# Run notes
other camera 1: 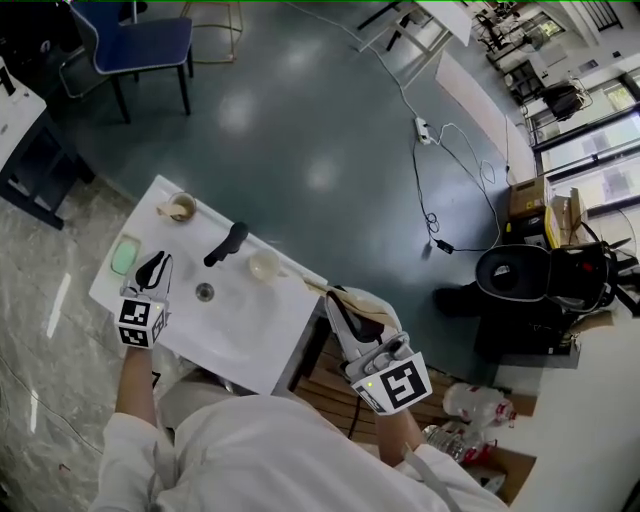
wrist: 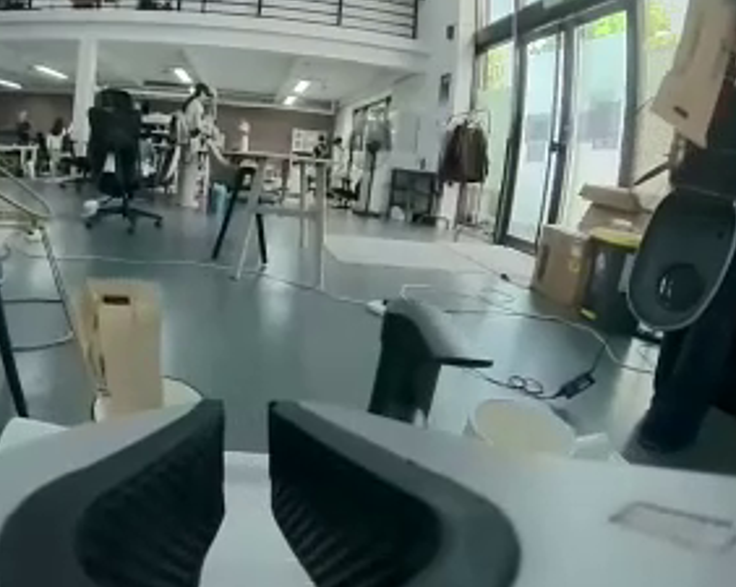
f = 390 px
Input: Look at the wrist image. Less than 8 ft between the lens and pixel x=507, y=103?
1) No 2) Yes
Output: 1)
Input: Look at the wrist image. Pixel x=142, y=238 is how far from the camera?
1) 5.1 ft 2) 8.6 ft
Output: 2)
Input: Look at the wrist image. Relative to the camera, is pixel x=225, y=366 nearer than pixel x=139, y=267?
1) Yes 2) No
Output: 1)
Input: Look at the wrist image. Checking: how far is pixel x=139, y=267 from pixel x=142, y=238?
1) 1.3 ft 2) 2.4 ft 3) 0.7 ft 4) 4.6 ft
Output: 2)
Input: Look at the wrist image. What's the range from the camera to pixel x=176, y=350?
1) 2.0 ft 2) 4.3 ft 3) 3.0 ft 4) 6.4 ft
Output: 2)
